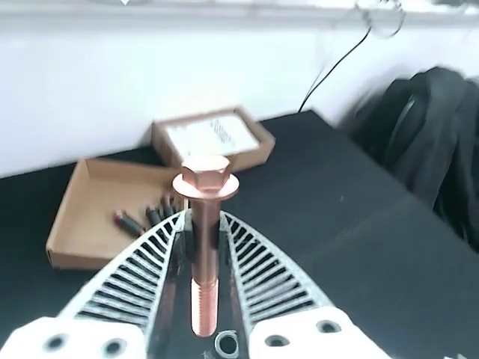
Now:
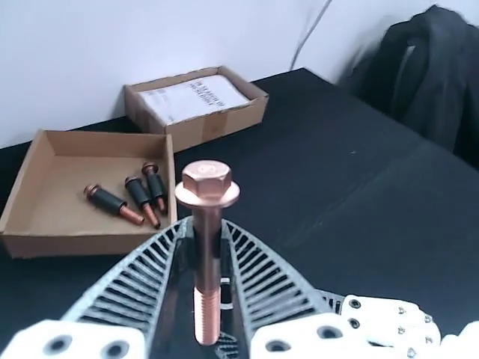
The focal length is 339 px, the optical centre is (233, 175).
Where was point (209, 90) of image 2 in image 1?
[225, 130]
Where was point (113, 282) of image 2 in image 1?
on the gripper
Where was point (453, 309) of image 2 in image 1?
out of view
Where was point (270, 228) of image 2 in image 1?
hidden
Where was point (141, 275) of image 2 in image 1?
on the gripper
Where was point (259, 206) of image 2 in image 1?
hidden
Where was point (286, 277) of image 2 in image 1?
on the gripper
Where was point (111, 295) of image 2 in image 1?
on the gripper
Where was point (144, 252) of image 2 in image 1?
on the gripper
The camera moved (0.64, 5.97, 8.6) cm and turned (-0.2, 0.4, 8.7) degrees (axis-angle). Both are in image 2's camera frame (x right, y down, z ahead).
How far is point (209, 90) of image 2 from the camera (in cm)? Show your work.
Same point in image 1: (225, 130)
Lens distortion: small
With the camera's turn undone = (225, 130) rotated by (0.2, -0.4, -8.7) degrees = (216, 131)
Parallax in y = 131 − 90 = 41 px
Pixels from centre = 131 − 175 = -44 px
Depth = (focal length × move down − pixels from centre × move ahead) / parallax = (339 × 5.97 − (-44) × 8.6) / 41 = (2023.83 − (-378.4)) / 41 = 2402.23 / 41 = 58.6 cm
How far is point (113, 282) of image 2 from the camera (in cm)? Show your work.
Same point in image 1: it moves with the camera, so can't triangulate
Estimated depth ≈ 9.4 cm
